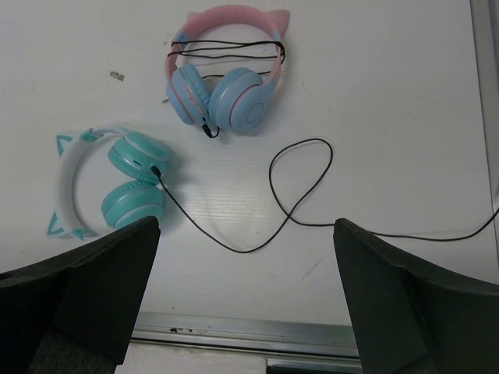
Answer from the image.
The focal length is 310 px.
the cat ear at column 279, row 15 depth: 46.9 cm
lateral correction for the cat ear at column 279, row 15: 3.8 cm right
